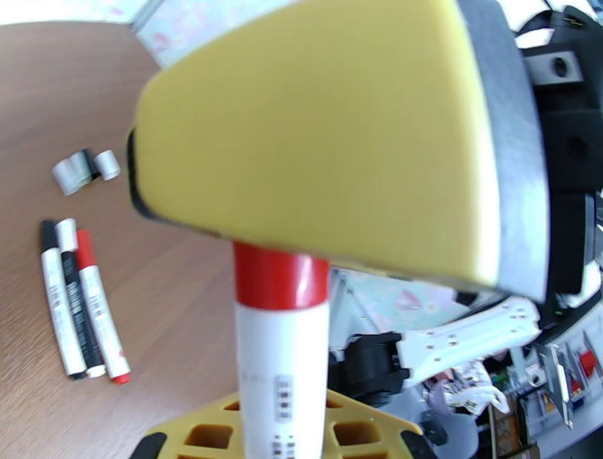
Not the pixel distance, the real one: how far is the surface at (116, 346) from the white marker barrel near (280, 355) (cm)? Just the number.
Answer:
24.6
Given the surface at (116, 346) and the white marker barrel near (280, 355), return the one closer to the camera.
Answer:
white marker barrel near (280, 355)
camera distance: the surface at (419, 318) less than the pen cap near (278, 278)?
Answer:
No
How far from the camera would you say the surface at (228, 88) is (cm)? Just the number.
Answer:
2.7
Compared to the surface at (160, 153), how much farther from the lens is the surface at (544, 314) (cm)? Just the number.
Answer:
26.6
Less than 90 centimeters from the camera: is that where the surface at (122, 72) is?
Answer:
Yes
